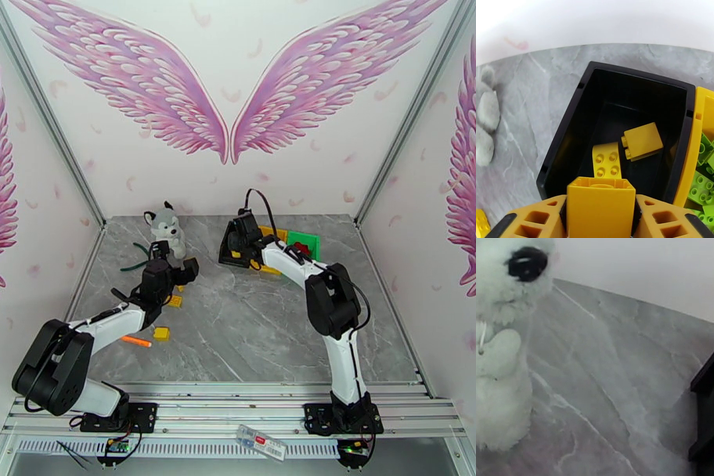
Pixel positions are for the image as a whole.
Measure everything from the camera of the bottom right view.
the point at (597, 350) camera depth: 0.372 meters
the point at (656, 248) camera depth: 0.422 meters
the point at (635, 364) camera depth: 0.375 meters
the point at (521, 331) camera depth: 0.221 meters
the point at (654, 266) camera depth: 0.439 meters
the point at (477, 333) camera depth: 0.198 meters
